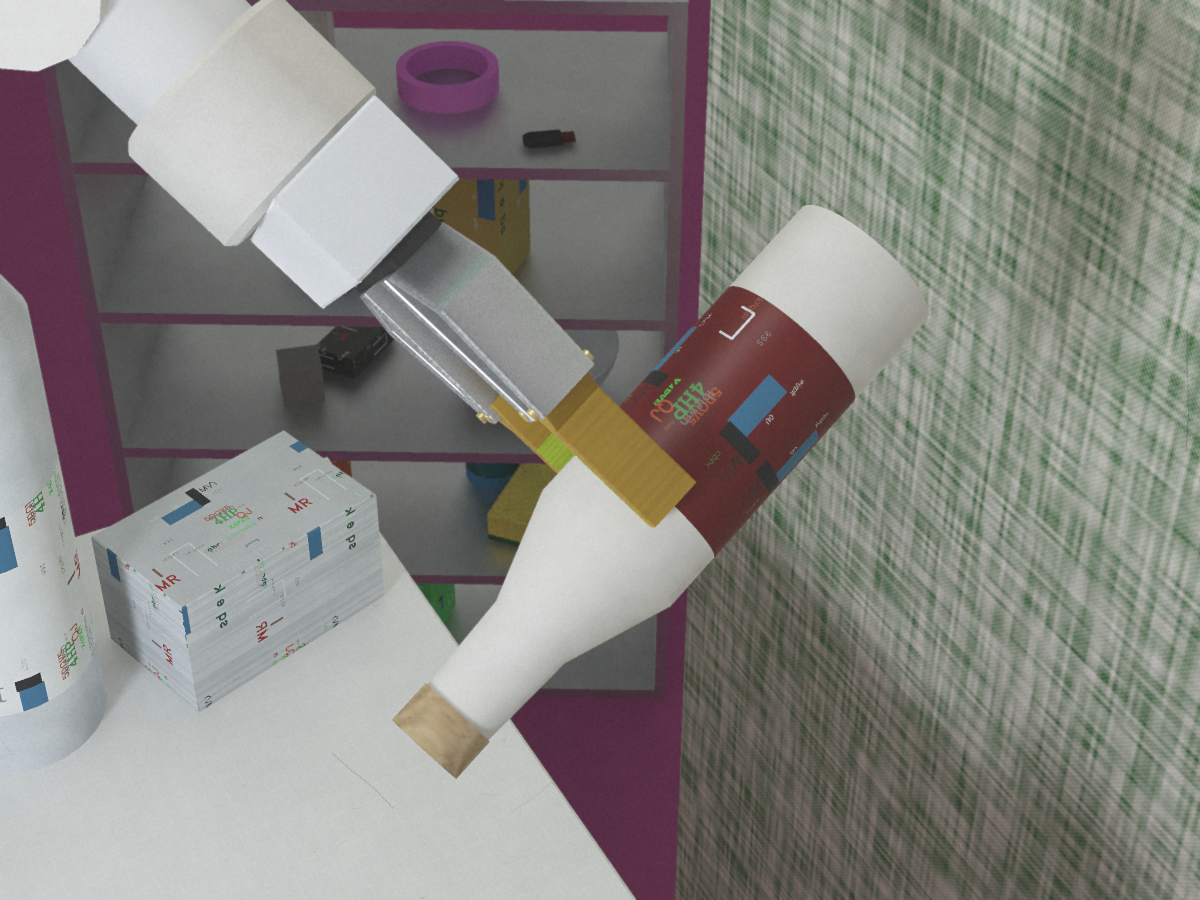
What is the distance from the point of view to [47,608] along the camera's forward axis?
95.8 centimetres

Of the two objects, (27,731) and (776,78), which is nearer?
(27,731)

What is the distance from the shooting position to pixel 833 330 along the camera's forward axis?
71.1 cm

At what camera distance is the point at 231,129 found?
663 millimetres

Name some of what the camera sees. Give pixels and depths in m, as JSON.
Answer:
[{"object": "box", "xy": [240, 568], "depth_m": 1.013}]

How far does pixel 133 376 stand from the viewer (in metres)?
2.072

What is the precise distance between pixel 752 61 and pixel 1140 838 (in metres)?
0.457

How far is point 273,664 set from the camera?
3.476 feet

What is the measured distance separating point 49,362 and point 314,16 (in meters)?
0.968

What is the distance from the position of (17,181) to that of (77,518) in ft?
2.607

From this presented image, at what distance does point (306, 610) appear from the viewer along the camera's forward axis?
1059 millimetres

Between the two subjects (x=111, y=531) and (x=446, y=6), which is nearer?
(x=111, y=531)

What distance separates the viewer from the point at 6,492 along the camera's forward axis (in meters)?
0.907

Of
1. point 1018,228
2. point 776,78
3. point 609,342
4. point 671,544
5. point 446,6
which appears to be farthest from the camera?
point 609,342

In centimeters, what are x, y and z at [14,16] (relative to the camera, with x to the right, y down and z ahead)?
(-18.6, -13.8, 66.3)

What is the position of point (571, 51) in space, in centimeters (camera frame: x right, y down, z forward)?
(-2.7, -38.1, 199.5)

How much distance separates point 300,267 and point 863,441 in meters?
0.505

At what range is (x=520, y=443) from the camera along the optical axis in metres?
2.040
